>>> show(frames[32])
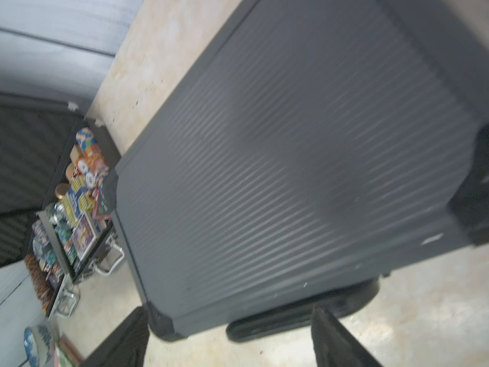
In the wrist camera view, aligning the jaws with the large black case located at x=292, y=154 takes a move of 4.1cm right and 3.9cm up.
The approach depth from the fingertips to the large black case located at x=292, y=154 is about 8.0cm.
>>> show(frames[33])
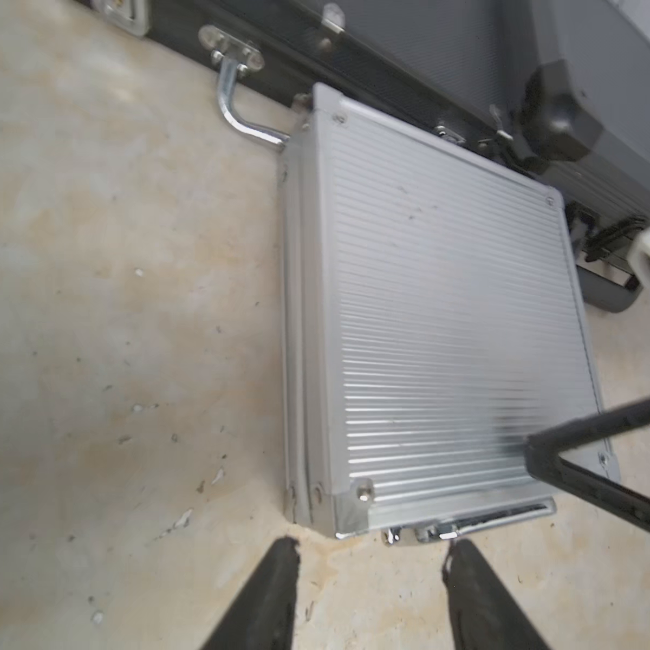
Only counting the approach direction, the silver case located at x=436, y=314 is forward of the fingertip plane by 11.6cm.
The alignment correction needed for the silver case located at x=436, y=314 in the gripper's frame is 4.3cm right and 0.8cm up.
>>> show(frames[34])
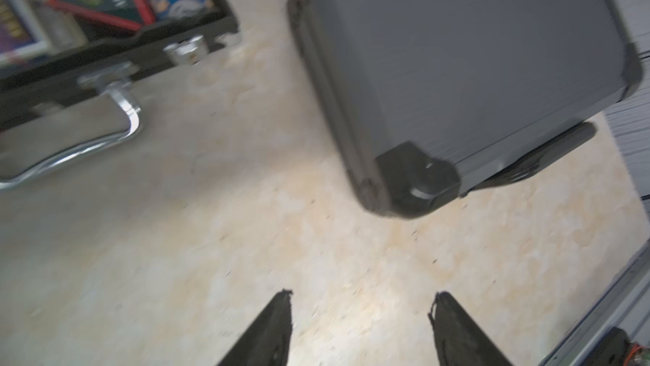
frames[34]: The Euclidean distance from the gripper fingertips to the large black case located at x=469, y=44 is 17.9cm.
